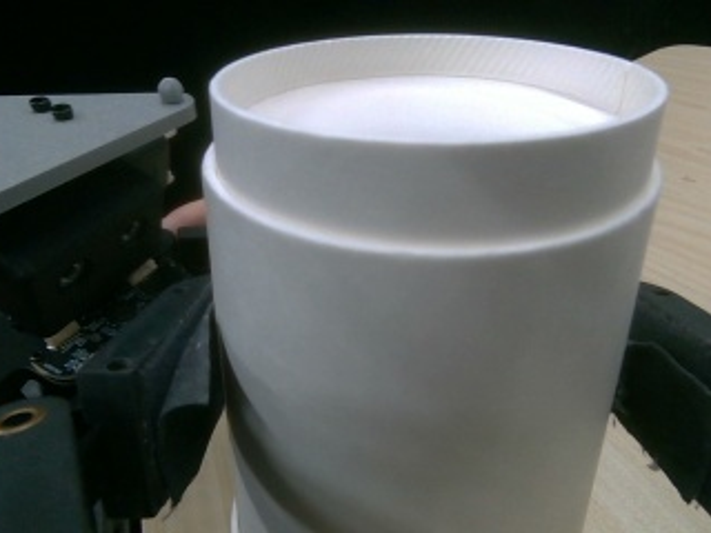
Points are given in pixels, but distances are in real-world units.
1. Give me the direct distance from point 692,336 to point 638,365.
About 1.0 centimetres
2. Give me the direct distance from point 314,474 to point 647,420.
About 5.5 centimetres
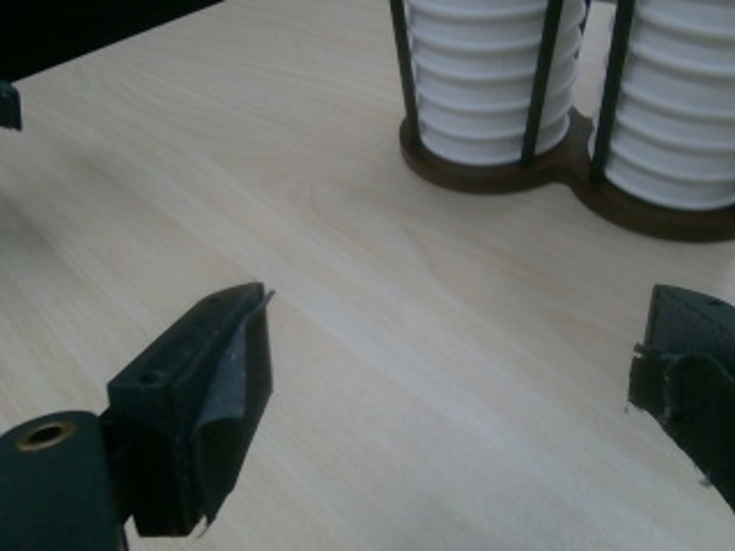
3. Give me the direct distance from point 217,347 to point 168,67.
About 47.0 centimetres
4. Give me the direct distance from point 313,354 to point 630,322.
About 13.3 centimetres
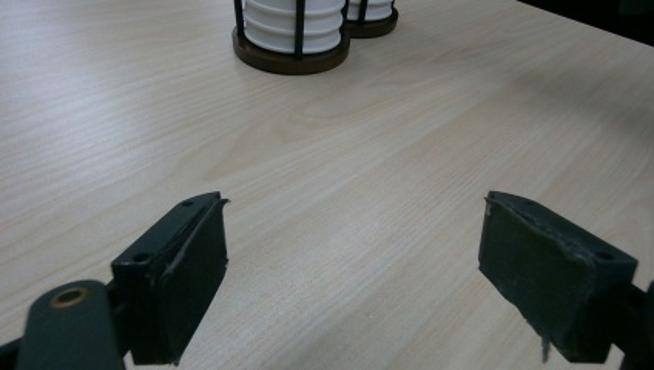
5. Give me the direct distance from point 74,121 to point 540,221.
About 25.4 centimetres
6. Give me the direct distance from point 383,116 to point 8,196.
About 22.4 centimetres
